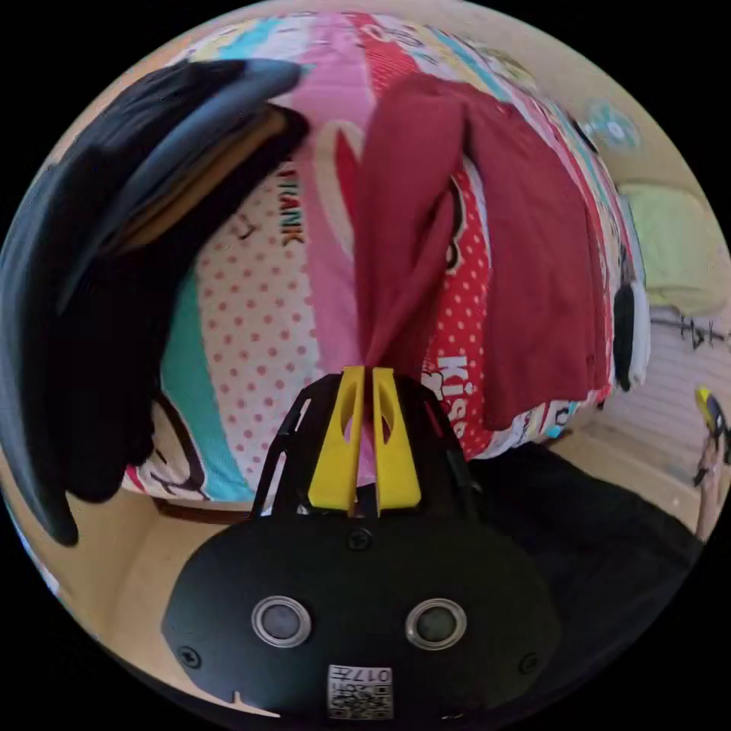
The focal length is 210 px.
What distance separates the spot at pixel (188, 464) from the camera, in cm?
The camera is 17 cm from the spot at pixel (188, 464).
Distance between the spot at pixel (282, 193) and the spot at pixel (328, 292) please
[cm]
The distance is about 11 cm.
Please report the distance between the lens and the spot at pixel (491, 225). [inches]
8 in or so.
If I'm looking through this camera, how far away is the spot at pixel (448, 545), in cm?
Estimated at 4 cm.
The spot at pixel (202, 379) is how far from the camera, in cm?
About 16 cm from the camera.
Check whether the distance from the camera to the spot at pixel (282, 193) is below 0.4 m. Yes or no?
Yes.
